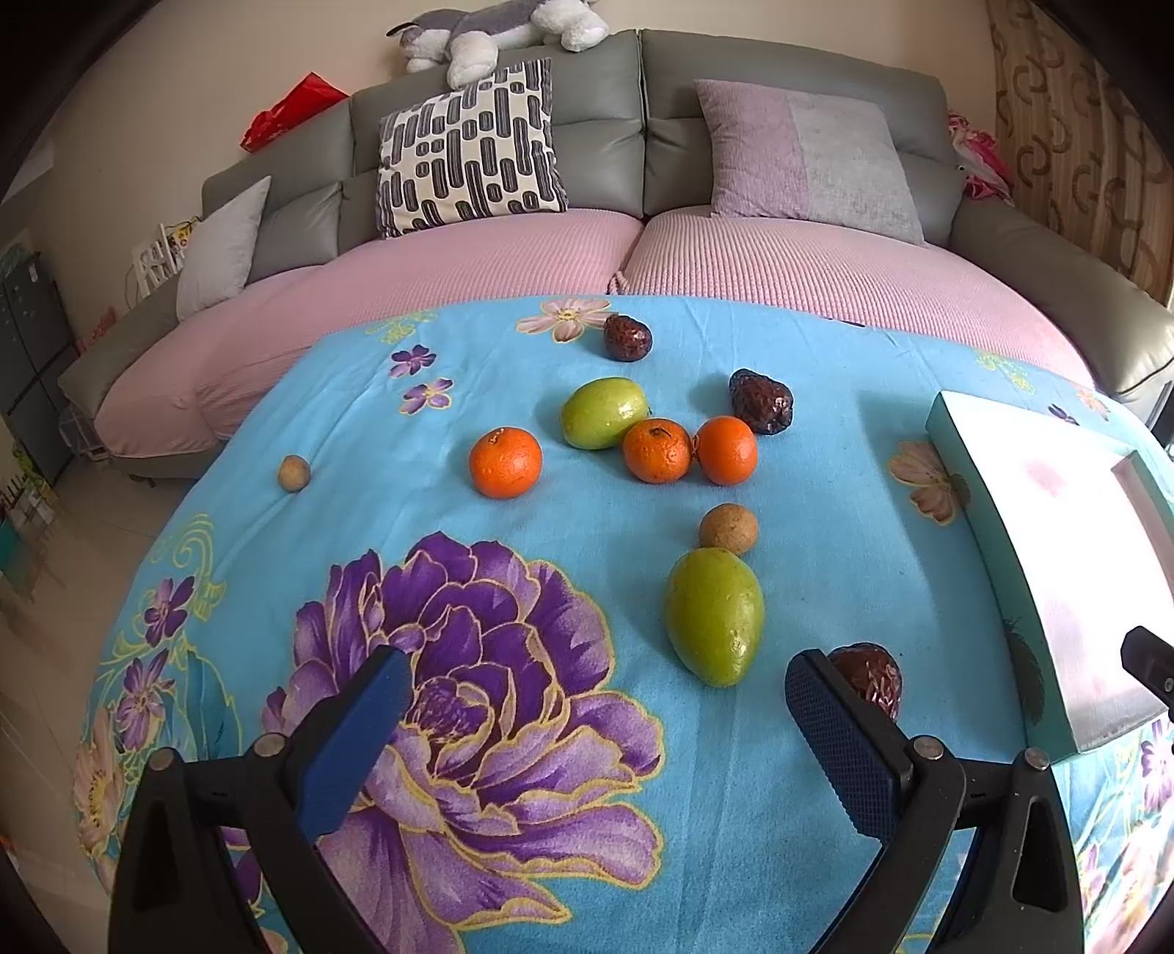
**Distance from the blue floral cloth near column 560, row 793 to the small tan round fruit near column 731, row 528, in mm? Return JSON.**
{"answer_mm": 126}

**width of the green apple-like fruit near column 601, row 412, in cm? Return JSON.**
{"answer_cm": 4.9}

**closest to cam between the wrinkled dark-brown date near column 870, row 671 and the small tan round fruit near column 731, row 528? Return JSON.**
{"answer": "wrinkled dark-brown date"}

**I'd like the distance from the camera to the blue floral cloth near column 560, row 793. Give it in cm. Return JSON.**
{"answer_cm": 13.8}

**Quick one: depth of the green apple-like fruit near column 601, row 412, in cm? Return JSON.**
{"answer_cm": 23.8}

